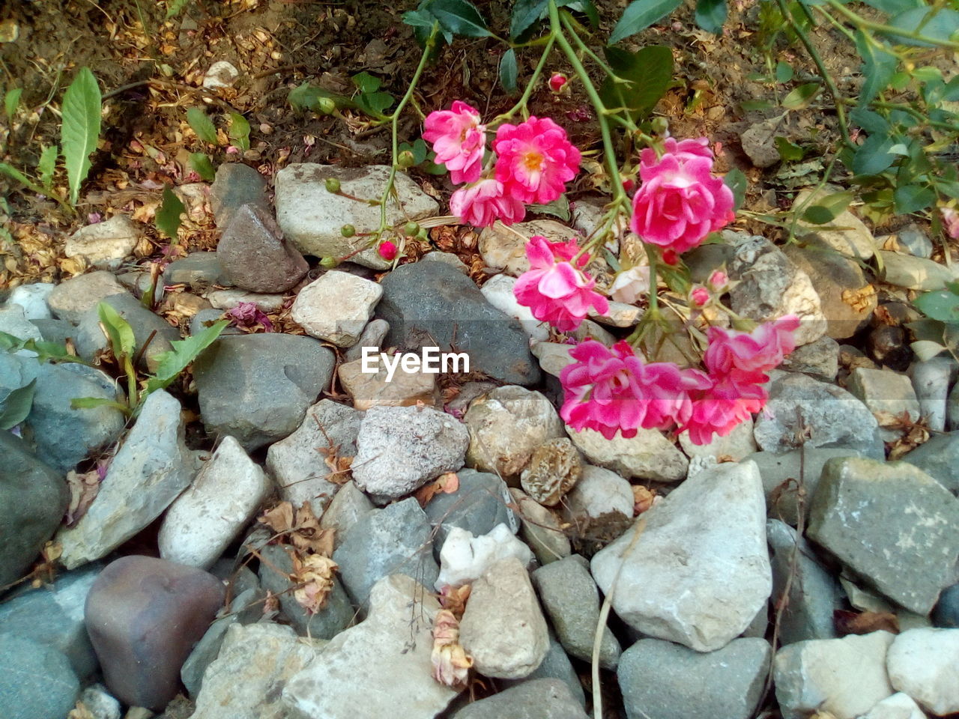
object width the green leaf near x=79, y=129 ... 2.5 centimeters.
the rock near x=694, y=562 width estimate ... 9.0 centimeters.
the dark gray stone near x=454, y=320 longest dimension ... 10.7 centimeters.
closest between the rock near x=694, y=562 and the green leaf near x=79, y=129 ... The rock.
